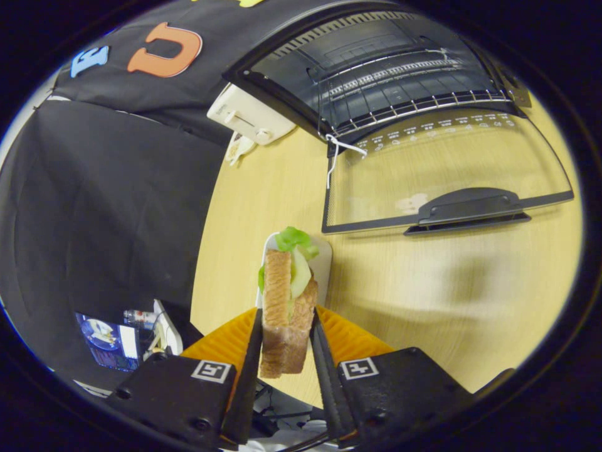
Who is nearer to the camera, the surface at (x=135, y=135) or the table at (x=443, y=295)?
The surface at (x=135, y=135) and the table at (x=443, y=295) differ in depth, and the closer of them is the table at (x=443, y=295).
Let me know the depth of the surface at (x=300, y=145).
The surface at (x=300, y=145) lies at roughly 30.2 cm from the camera.
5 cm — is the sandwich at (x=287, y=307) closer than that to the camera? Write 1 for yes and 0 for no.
0
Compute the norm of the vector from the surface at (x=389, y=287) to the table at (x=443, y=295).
The distance separating the surface at (x=389, y=287) and the table at (x=443, y=295) is roughly 4.9 cm.
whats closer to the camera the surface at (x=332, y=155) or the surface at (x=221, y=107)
Of the surface at (x=332, y=155) and the surface at (x=221, y=107), the one in front from the camera's view is the surface at (x=332, y=155).
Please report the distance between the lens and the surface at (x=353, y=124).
The estimated depth of the surface at (x=353, y=124) from the camera is 20.4 cm.
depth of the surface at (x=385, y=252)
From the lens, the surface at (x=385, y=252) is about 17.1 cm away.
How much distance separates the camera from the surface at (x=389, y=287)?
Seen from the camera, the surface at (x=389, y=287) lies at a depth of 15.7 cm.
